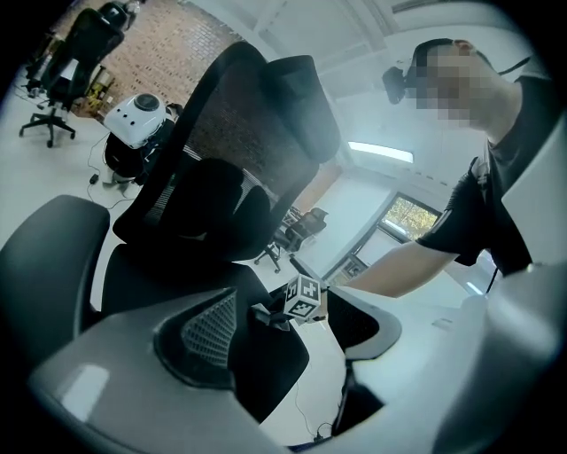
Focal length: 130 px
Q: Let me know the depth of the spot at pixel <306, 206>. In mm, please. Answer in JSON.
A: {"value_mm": 3133}
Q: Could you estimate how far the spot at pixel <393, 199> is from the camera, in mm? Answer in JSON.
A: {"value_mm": 2273}
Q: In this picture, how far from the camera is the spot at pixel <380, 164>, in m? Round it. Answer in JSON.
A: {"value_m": 2.28}
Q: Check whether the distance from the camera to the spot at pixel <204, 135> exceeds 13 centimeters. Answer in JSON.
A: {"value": true}
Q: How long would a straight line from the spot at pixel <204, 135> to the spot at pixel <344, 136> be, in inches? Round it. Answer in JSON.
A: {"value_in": 112}
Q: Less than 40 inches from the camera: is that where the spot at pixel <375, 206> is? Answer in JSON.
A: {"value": false}
